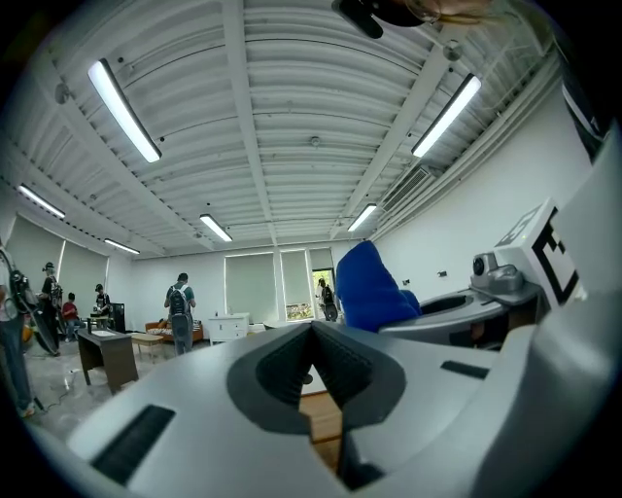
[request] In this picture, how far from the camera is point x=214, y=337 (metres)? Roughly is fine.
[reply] approx. 3.0 meters
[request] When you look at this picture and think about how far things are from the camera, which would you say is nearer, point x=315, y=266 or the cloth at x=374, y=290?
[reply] the cloth at x=374, y=290
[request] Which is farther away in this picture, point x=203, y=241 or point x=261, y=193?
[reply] point x=203, y=241
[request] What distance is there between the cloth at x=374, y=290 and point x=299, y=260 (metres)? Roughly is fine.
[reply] approx. 4.5 meters
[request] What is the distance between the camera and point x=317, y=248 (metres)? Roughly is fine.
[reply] approx. 4.7 meters
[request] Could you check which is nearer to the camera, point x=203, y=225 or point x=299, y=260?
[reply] point x=203, y=225
